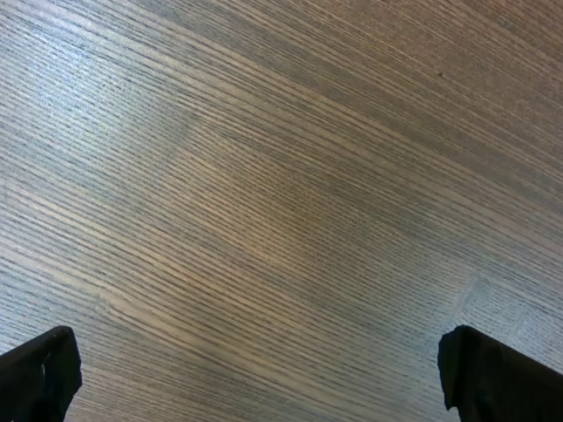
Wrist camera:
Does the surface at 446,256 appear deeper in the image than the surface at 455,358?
Yes
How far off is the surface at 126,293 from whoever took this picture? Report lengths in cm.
In this image, the depth of the surface at 126,293 is roughly 17.3 centimeters.
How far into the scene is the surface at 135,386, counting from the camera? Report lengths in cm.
Looking through the camera, the surface at 135,386 is about 17.8 centimeters away.
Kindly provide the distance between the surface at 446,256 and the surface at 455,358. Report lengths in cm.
The vector from the surface at 446,256 to the surface at 455,358 has a length of 10.9 centimeters.
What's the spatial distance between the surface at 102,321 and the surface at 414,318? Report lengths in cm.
A straight line from the surface at 102,321 to the surface at 414,318 would be 15.3 centimeters long.
